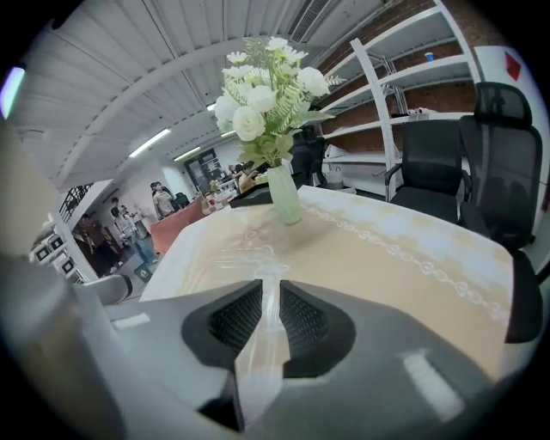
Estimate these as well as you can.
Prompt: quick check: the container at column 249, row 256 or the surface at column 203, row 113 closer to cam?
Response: container at column 249, row 256

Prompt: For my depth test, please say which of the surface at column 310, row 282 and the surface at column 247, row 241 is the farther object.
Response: surface at column 247, row 241

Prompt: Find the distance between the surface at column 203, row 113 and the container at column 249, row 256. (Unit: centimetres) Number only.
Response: 435.4

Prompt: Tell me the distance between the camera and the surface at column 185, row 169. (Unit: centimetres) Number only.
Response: 510.1

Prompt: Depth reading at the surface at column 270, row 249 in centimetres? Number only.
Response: 23.5

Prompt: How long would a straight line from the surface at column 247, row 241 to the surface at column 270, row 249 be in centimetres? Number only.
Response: 7.7

